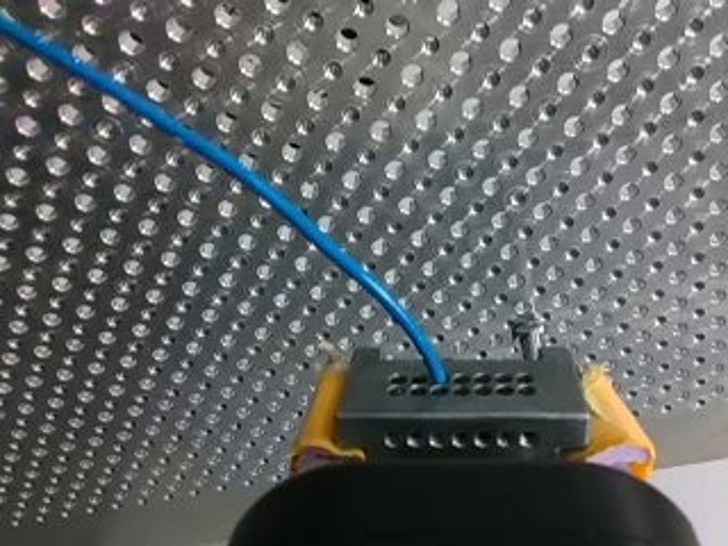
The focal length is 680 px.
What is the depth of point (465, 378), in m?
0.12
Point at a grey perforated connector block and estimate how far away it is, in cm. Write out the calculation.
Location: (508, 412)
Opposite edges: (342, 403), (583, 403)
Size in pixels = 583 - 342 = 241 px
Real size: about 3.9 cm
Distance = focal length * real size / size in pixels = 680 * 3.9 / 241 = 11.0 cm
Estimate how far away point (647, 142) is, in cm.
30.0
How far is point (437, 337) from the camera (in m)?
0.38
